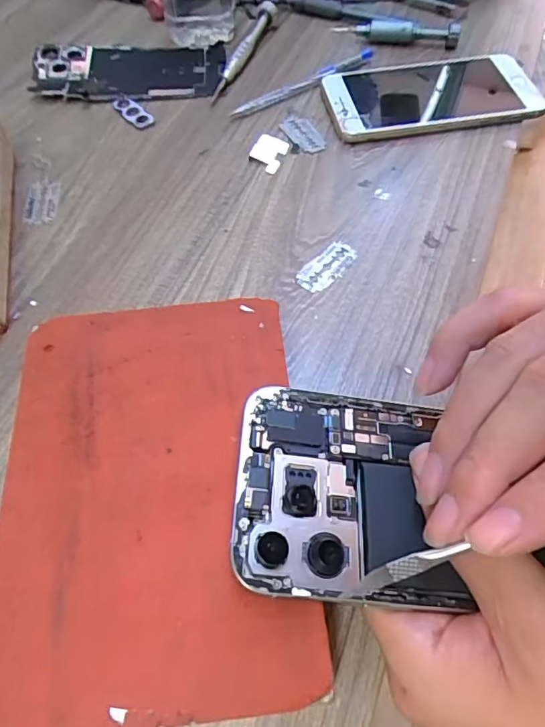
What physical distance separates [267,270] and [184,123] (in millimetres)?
158

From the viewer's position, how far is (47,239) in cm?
31.6

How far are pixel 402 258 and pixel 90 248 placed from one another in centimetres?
19.3

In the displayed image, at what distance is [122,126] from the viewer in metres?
0.38

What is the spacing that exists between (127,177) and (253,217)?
3.79 inches

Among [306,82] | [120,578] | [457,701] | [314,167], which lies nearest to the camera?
[457,701]

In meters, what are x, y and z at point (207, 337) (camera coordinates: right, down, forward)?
(-0.029, -0.012, 0.225)

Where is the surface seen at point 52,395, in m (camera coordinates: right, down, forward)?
(-0.093, 0.013, 0.211)

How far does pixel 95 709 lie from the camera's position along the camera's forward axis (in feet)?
0.51

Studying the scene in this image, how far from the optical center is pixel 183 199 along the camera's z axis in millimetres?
334

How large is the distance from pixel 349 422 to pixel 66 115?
34.2 centimetres

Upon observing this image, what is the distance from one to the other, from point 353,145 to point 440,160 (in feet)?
0.20

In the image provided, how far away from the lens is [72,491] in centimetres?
19.2

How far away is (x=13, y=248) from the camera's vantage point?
1.020 feet

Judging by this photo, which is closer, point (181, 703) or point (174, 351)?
point (181, 703)

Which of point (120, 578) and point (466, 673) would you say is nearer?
point (466, 673)

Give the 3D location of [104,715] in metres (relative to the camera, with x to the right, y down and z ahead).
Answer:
(-0.052, 0.109, 0.155)

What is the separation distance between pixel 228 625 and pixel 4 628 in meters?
0.07

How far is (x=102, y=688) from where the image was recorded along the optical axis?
0.16 metres

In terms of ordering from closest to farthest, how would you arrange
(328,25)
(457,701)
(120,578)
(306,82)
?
1. (457,701)
2. (120,578)
3. (306,82)
4. (328,25)

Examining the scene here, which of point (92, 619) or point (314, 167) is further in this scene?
point (314, 167)

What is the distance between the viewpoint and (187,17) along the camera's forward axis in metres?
0.43

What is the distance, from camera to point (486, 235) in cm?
31.0
